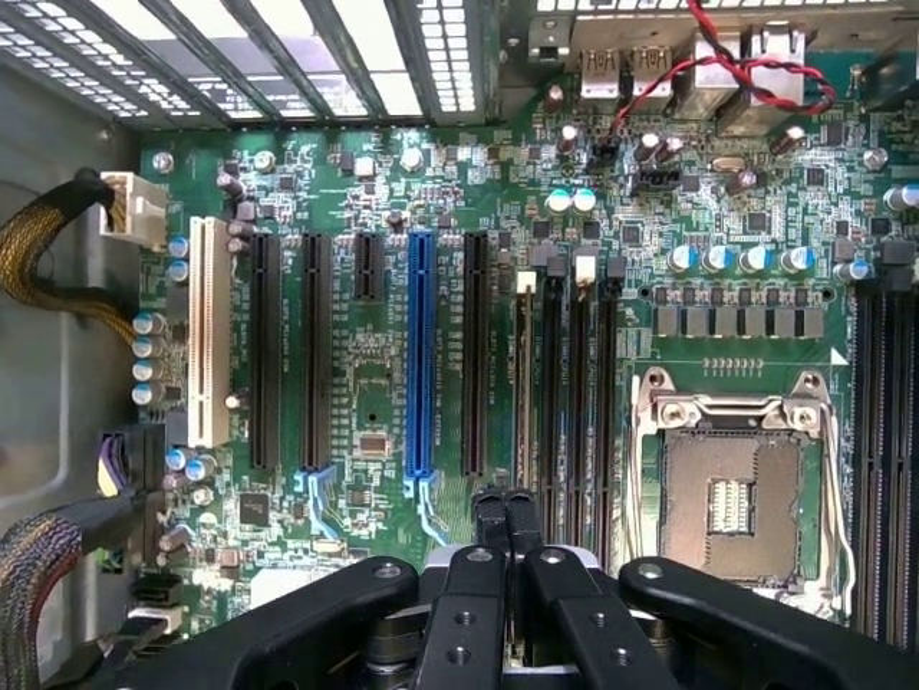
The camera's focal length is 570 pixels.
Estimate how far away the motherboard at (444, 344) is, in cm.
21.3
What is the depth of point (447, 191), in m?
0.215
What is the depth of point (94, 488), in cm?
20.8
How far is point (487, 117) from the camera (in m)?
0.209
